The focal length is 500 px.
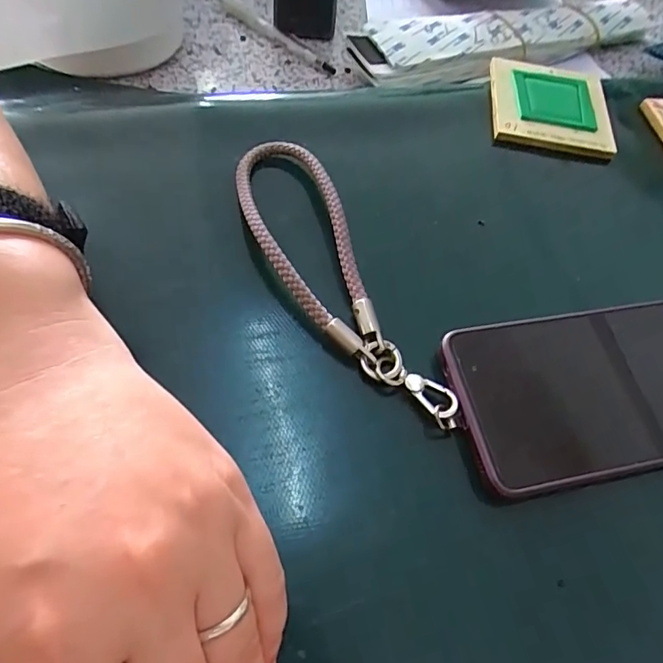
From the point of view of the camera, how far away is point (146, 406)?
14.7cm

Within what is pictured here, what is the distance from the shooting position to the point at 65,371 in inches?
5.60

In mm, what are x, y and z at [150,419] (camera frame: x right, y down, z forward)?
(-52, 25, 144)

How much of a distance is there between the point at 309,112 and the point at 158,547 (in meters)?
0.298

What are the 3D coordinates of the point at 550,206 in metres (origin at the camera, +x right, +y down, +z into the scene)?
(0.174, -0.099, 0.395)

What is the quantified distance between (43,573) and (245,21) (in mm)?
463

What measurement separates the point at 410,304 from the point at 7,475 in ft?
1.339

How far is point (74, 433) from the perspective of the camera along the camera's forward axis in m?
0.131

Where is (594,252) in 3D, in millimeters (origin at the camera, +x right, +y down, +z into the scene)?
(222, -67, 417)

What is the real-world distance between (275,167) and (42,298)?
0.603 ft

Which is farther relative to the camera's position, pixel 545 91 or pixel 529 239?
pixel 529 239

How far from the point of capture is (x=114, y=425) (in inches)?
5.37

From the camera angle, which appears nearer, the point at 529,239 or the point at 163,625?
the point at 163,625

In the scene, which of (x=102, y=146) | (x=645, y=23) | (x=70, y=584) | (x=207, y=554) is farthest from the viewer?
(x=645, y=23)

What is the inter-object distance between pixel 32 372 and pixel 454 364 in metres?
0.169

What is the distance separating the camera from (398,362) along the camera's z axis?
0.234 m

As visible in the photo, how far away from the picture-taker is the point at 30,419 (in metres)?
0.130

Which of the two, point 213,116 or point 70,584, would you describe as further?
point 213,116

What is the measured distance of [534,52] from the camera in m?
0.440

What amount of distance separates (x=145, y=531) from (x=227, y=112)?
288mm

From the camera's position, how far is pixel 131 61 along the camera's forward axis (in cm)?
36.7

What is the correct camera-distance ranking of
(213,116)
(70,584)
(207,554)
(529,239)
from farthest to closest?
(529,239)
(213,116)
(207,554)
(70,584)

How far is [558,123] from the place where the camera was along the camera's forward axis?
33.4cm
